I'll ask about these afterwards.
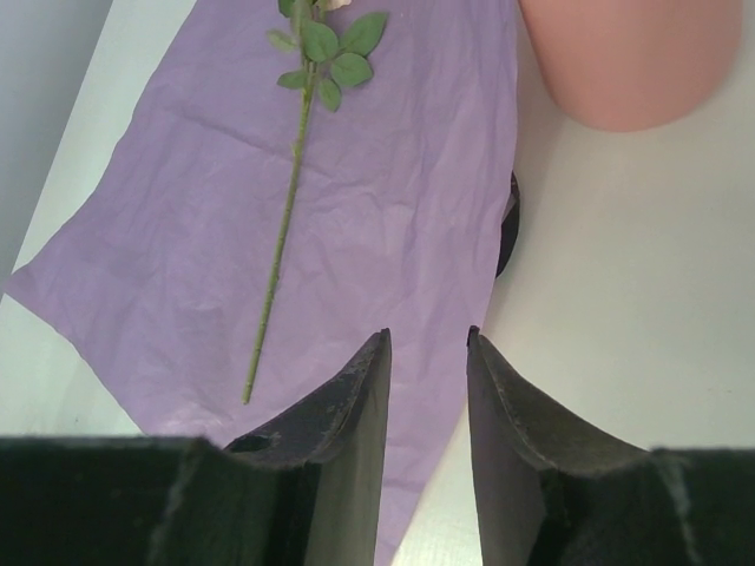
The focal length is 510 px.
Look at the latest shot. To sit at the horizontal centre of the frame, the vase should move left.
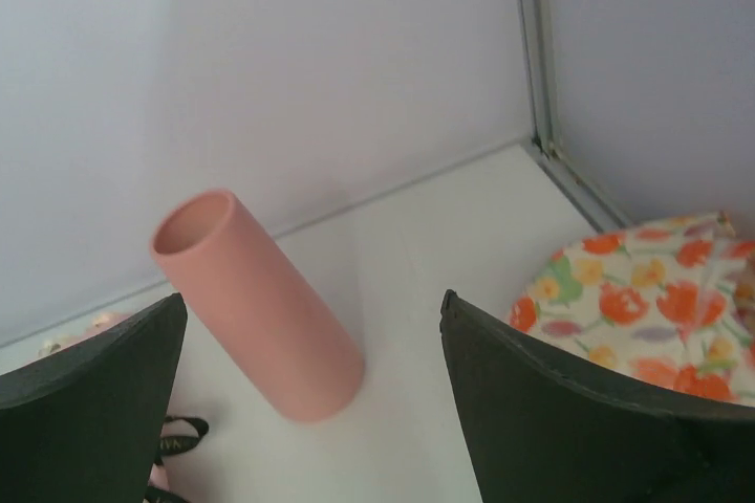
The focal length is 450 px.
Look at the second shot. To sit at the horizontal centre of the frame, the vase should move right.
